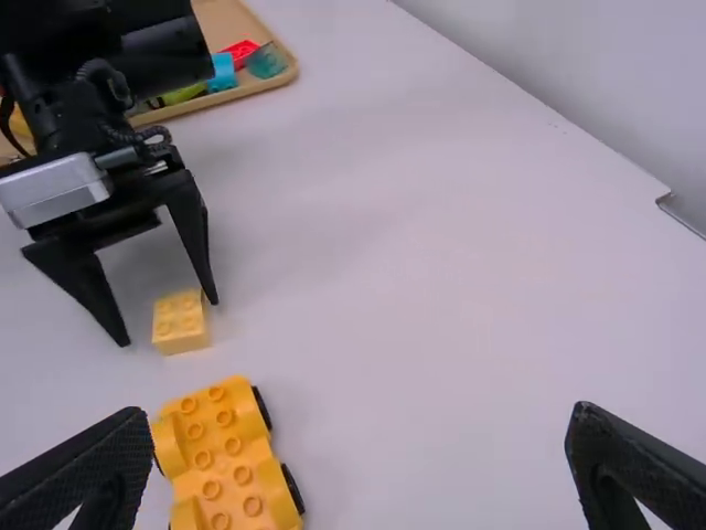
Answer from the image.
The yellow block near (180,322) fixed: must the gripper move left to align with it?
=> yes
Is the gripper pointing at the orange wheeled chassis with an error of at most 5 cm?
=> no
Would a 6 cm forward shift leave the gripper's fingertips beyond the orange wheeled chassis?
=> no
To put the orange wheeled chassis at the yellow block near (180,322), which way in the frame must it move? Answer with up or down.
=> up
